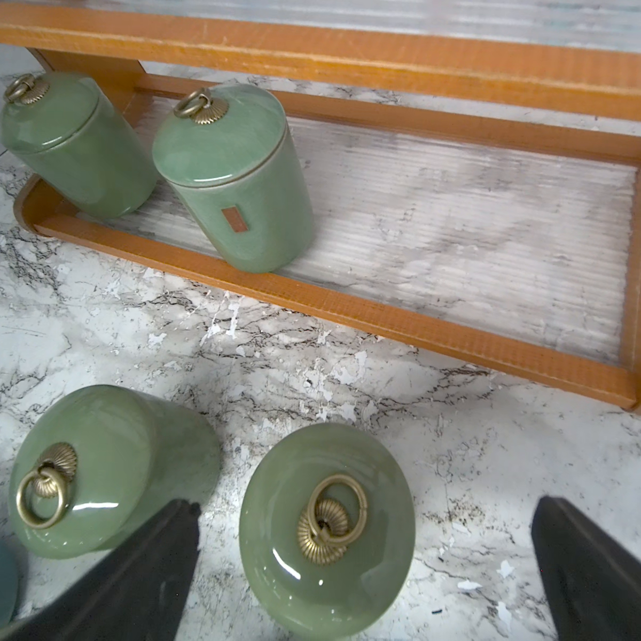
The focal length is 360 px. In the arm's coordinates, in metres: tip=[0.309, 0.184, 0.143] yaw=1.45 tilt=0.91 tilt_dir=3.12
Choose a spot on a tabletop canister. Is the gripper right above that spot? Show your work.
Tabletop canister: at (327, 554)
Spot straight below the gripper: (374, 515)
Error right in the picture ~ -0.017 m
Error up in the picture ~ -0.011 m
Picture right, in the arm's axes = (cos(yaw), sin(yaw)) = (cos(1.45), sin(1.45)) = (0.121, 0.993)
Picture up, in the arm's axes = (-sin(yaw), cos(yaw)) = (-0.993, 0.121)
Move = error right * picture right + error up * picture up = -0.017 * (0.121, 0.993) + (-0.011) * (-0.993, 0.121) = (0.009, -0.018) m
Target = tip + move = (0.309, 0.184) + (0.009, -0.018) = (0.318, 0.166) m
Length of the move = sqrt(0.009**2 + (-0.018)**2) = 0.02012 m
Lined up (within 0.02 m)? 0.02012 >= 0.02, so no
